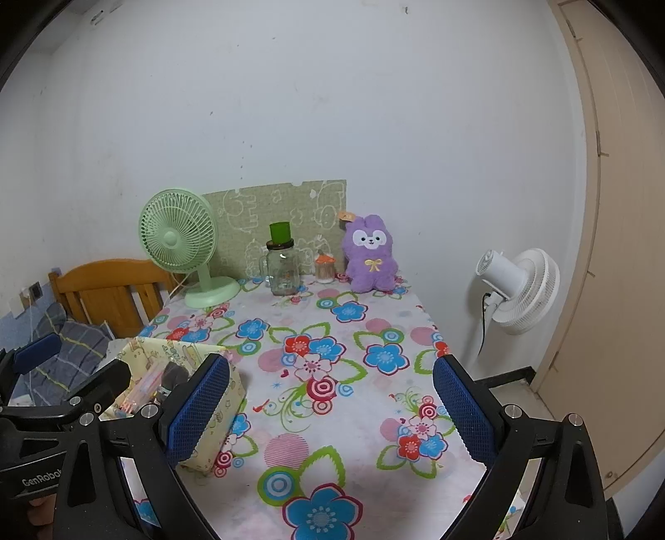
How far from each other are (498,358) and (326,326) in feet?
3.223

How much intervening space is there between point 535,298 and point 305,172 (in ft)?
2.418

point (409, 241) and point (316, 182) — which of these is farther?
point (409, 241)

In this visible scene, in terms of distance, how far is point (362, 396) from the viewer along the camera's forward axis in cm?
35.5

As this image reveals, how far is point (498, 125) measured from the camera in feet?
1.940

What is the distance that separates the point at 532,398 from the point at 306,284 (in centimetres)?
134.4

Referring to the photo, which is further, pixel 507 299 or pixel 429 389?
pixel 507 299

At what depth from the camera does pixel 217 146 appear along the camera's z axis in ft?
2.045

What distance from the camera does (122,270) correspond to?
0.729 m

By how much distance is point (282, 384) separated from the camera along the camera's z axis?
387 millimetres

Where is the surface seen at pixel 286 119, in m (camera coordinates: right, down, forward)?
(-0.123, -0.464, 0.605)

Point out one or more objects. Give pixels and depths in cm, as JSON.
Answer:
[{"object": "white floor fan", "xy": [520, 291], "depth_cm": 61.2}]

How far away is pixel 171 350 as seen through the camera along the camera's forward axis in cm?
33.4

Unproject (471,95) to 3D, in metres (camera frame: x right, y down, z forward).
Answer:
(0.451, -0.604, 0.554)

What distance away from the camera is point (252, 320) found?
22.22 inches

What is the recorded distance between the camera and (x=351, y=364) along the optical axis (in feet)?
1.389

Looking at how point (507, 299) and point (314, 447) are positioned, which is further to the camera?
point (507, 299)

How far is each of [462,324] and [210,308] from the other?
88.6 cm
